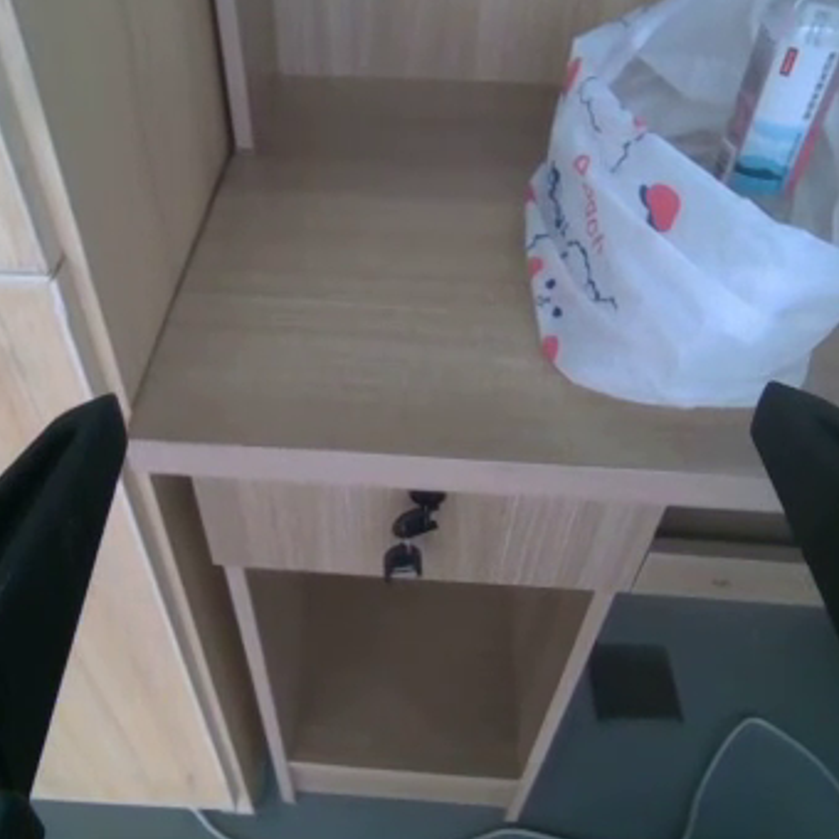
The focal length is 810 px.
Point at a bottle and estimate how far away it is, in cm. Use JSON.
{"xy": [818, 45], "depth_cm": 46.4}
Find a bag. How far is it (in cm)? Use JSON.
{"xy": [697, 292], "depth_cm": 41.0}
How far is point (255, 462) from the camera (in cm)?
45.4
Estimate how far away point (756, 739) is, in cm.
103.1
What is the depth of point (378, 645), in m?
0.977
